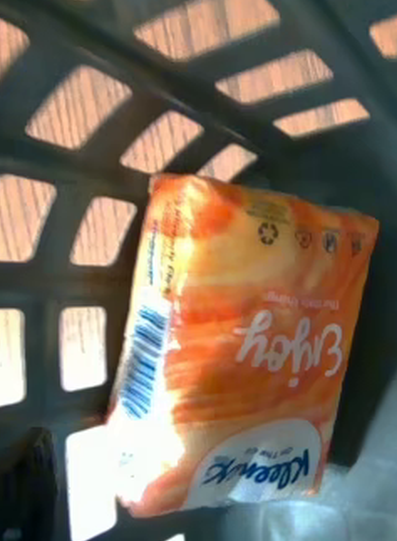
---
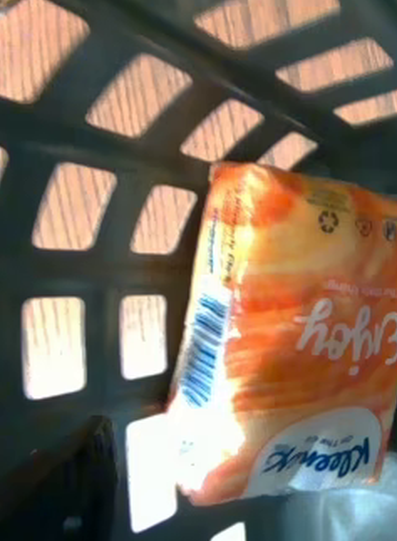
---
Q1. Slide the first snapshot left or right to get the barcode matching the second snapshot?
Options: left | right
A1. right

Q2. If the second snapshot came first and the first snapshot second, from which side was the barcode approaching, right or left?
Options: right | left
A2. right

